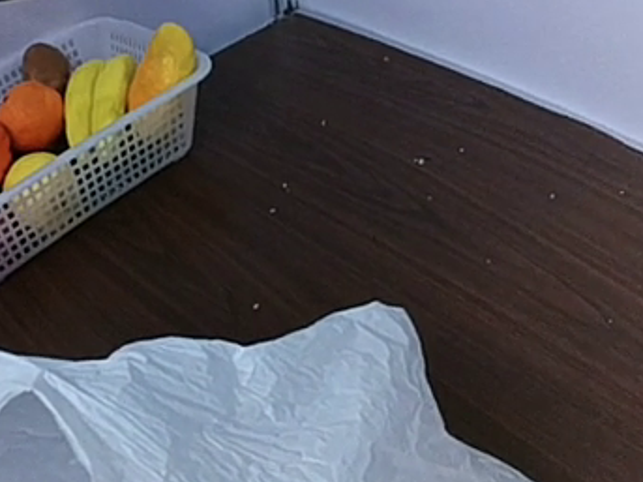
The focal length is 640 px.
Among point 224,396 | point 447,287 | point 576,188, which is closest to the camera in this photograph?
point 224,396

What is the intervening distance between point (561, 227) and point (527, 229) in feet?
0.111

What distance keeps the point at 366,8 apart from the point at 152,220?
45.0 centimetres

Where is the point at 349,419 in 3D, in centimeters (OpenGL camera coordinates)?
(0.8, -5.3, -18.4)

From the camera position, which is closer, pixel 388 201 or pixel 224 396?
pixel 224 396

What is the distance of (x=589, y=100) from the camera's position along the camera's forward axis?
2.220 feet

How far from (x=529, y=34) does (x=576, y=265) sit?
0.305m

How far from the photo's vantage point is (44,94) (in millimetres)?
592

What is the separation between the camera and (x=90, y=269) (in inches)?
22.42

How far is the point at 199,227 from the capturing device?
598 mm

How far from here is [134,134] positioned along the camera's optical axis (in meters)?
0.581

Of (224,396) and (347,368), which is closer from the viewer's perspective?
(224,396)

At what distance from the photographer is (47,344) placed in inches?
20.08

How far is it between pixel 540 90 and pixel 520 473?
1.557ft

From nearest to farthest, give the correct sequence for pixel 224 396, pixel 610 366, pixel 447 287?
pixel 224 396, pixel 610 366, pixel 447 287

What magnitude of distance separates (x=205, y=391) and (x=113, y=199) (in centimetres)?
49.7

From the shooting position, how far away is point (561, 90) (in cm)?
70.0

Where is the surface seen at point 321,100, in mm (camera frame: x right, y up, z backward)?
(0, 165, -738)

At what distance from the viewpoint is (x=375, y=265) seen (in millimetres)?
551

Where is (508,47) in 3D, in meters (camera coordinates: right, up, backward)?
(0.226, 0.231, -0.720)

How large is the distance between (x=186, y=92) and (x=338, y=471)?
0.505m

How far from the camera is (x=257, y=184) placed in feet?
2.088

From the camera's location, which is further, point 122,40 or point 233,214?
point 122,40
